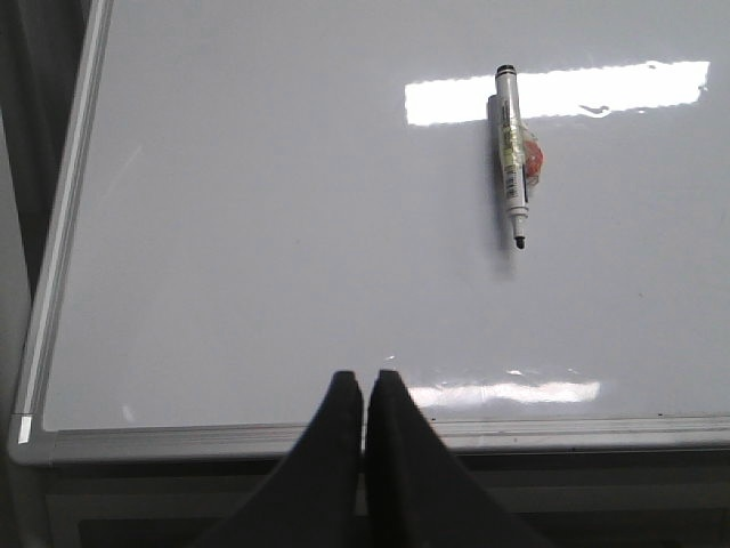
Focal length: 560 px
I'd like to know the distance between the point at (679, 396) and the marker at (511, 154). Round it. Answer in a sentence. The estimated distance from the marker at (511, 154) to the point at (679, 396) is 18 cm.
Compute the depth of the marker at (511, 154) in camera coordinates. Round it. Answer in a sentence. Relative to the camera, the marker at (511, 154) sits at a depth of 37 cm.
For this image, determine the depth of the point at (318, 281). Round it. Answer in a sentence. From the viewpoint of this photo, the point at (318, 281) is 37 cm away.
